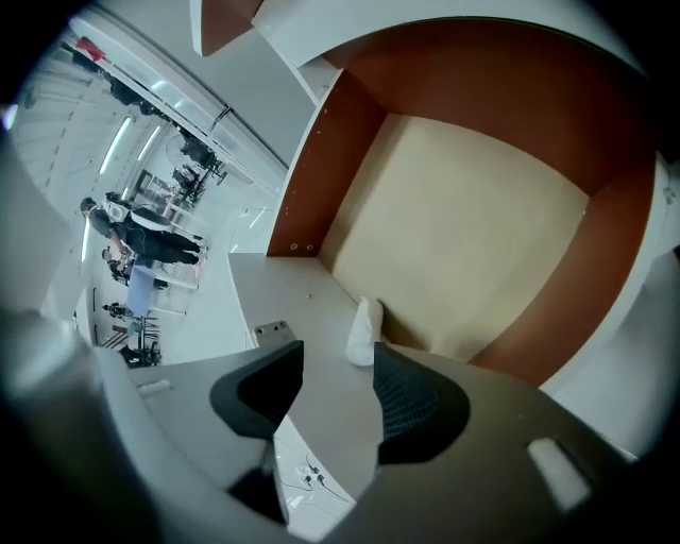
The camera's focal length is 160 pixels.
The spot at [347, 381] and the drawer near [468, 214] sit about 21 centimeters from each other.
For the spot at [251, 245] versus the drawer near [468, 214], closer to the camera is the drawer near [468, 214].
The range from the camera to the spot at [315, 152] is 18 centimeters.
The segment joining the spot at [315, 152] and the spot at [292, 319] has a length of 20 centimeters.
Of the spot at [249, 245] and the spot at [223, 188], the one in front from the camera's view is the spot at [249, 245].
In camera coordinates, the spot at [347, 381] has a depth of 13 centimeters.
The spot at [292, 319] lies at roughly 16 centimeters from the camera.
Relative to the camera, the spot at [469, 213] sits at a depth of 13 centimeters.
